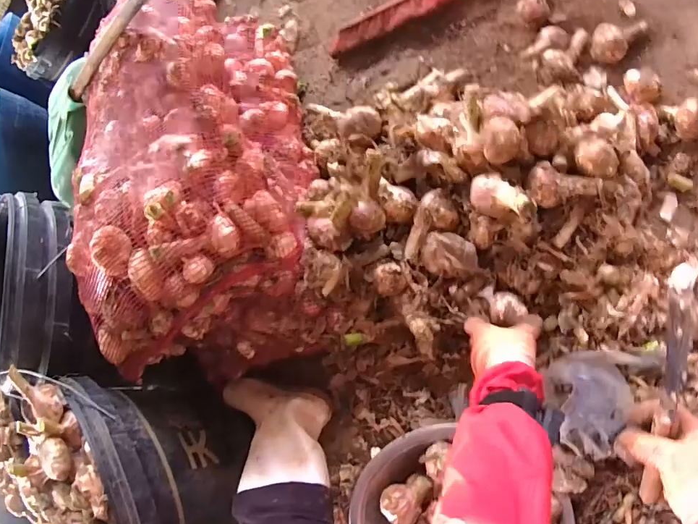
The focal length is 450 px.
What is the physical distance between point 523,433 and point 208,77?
0.653 metres

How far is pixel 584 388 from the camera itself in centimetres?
52.1

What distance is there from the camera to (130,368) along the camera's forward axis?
26.28 inches

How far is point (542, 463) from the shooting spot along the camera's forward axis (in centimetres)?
35.5

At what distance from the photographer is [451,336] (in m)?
0.671

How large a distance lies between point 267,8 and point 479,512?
3.961ft

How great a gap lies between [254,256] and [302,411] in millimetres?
283

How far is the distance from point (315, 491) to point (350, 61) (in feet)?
2.563

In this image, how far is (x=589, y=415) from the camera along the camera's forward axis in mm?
505

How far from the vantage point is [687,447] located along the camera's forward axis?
0.932 feet

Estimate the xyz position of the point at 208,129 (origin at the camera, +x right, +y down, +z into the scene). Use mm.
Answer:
(-206, -176, 594)

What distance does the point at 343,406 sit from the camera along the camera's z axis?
0.773m

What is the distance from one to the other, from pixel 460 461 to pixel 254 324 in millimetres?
430

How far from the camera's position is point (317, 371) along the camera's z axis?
79.0 cm

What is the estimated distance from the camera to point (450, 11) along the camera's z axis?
75.2 centimetres

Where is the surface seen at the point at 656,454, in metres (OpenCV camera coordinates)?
(0.250, 0.177, 0.295)

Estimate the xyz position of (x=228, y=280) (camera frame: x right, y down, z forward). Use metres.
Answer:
(-0.164, 0.026, 0.591)

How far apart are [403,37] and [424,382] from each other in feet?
2.080
